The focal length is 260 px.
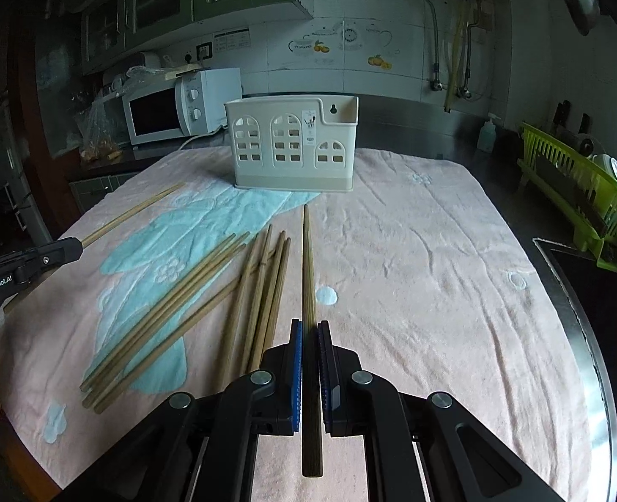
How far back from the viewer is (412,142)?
0.752 m

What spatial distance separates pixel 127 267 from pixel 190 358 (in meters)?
0.167

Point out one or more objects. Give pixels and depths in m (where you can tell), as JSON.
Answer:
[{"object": "green dish rack", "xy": [582, 203]}, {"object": "white microwave", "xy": [180, 106], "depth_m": 0.735}]

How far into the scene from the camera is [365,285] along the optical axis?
9.48 inches

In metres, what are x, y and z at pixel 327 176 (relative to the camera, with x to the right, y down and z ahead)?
(0.029, -0.112, 0.380)

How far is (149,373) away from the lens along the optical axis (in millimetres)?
165

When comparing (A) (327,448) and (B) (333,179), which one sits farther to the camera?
(B) (333,179)

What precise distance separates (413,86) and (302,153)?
0.882m

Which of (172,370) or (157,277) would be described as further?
(157,277)

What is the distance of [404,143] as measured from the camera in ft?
2.381

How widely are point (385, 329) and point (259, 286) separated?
0.117m

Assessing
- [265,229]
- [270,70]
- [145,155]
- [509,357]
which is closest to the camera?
[509,357]

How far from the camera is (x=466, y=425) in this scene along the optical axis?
50mm

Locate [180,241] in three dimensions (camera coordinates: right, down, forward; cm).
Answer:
(-16.2, -1.4, 30.3)

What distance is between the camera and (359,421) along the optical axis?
63 millimetres

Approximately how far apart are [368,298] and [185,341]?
16.5 cm

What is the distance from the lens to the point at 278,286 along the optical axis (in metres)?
0.237

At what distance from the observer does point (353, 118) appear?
342mm
